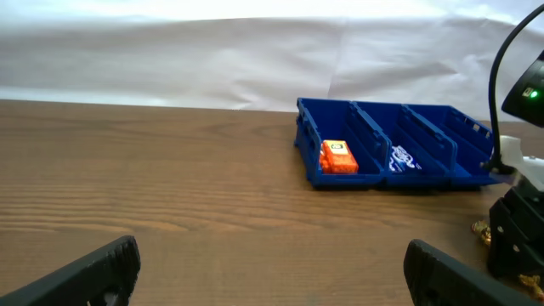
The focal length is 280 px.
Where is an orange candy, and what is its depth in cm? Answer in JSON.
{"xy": [338, 157], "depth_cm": 39.1}
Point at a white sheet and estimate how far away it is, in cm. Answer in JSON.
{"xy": [236, 54], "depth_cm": 55.5}
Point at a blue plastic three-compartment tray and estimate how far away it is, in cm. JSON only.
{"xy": [446, 140], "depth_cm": 39.2}
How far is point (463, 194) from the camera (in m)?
0.424
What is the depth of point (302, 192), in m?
0.395
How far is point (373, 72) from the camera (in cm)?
58.7
